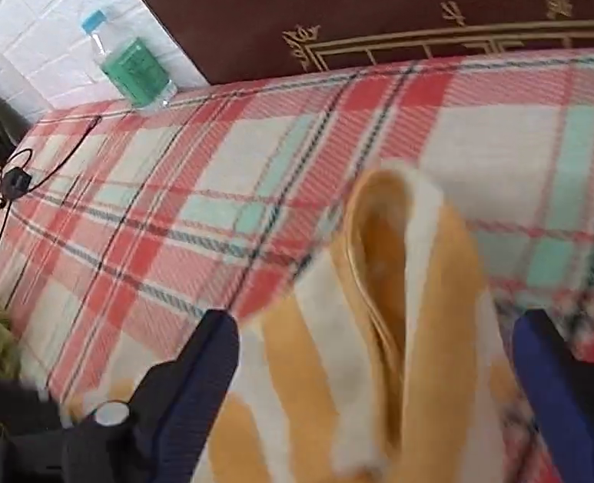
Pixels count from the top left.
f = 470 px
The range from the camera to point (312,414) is 20.5 centimeters.
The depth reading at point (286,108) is 37.3 centimeters.
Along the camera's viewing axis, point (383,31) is 32.1 centimeters out.
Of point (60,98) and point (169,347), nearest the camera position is point (169,347).
